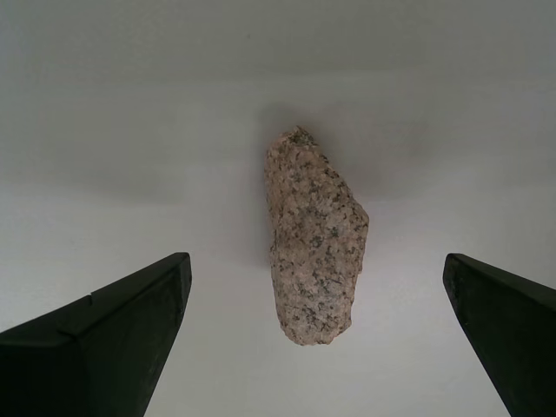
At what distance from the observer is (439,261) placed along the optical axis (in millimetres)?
148
